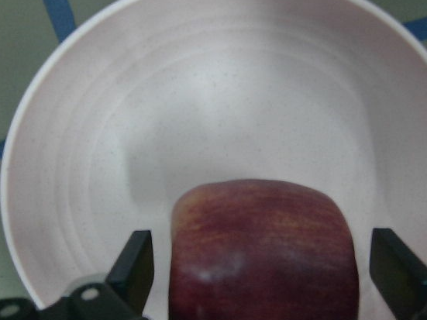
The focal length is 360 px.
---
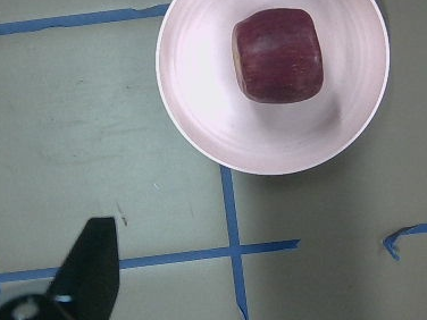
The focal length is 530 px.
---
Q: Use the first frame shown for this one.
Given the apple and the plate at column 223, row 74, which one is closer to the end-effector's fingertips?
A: apple
